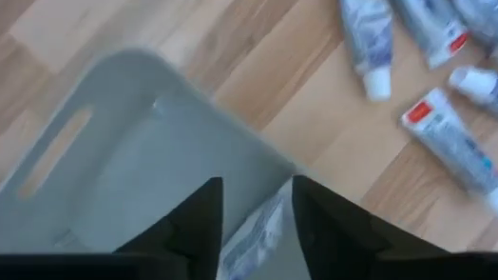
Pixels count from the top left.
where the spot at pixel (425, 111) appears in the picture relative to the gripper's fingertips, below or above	Above
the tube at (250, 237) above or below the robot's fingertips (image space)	Below
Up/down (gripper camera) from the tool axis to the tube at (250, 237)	Down
